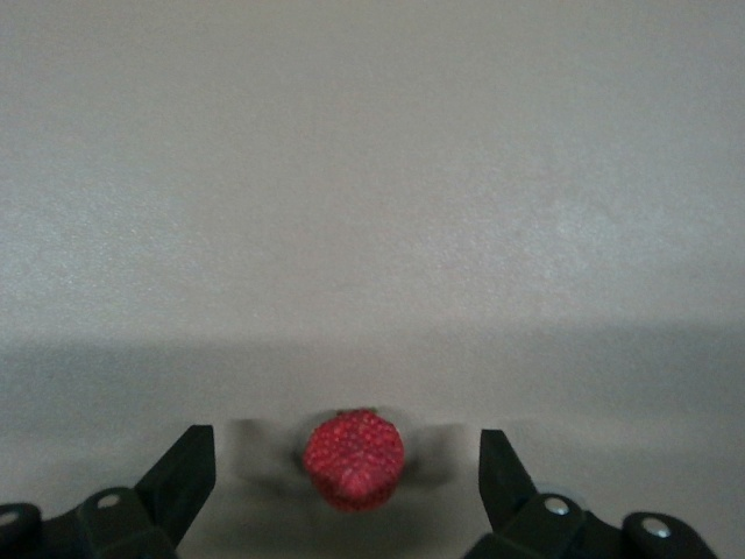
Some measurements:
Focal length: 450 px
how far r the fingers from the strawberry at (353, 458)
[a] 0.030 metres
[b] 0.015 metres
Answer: a
